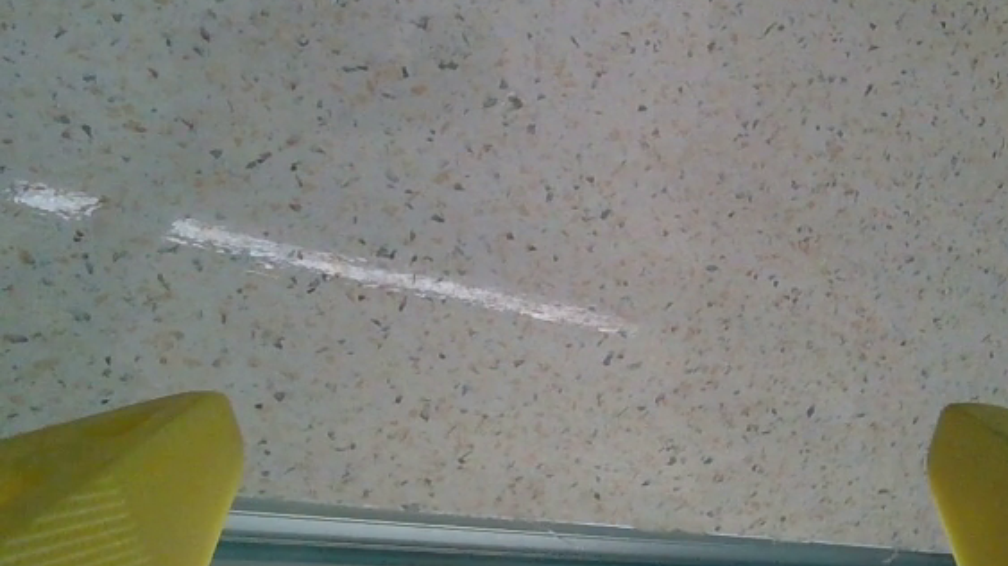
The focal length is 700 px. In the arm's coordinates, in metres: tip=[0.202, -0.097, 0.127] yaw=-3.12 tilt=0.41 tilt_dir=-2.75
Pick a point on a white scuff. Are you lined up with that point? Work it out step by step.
White scuff: at (192, 233)
Going straight down, the gripper lands at: (429, 176)
Offset right in the image ≈ -0.063 m
Offset up in the image ≈ -0.009 m
Image right, in the arm's axes = (cos(yaw), sin(yaw)) = (cos(-3.12), sin(-3.12)) = (-1.000, -0.022)
Image up, in the arm's axes = (-sin(yaw), cos(yaw)) = (0.022, -1.000)
Move = offset right × image right + offset up × image up = -0.063 × (-1.000, -0.022) + (-0.009) × (0.022, -1.000) = (0.063, 0.010) m
Goal = tip + move = (0.202, -0.097) + (0.063, 0.010) = (0.265, -0.087) m
Distance to move = √(0.063² + 0.010²) = 0.064 m
Lined up (within 0.02 m)? 0.064 ≥ 0.02, so no
